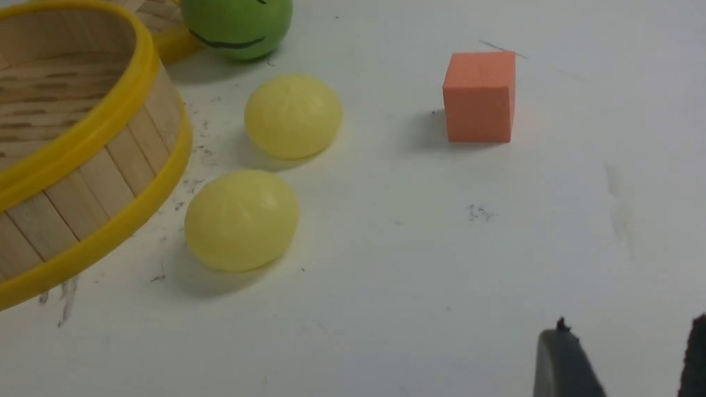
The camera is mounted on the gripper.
sensor-to-surface at (x=173, y=68) distance = 47.7 centimetres
more distant of the surface at (x=207, y=371) / the surface at (x=151, y=160) = the surface at (x=151, y=160)
more distant of the surface at (x=675, y=253) / the surface at (x=426, y=229) = the surface at (x=426, y=229)
the surface at (x=102, y=285) observed depth = 32.6 centimetres
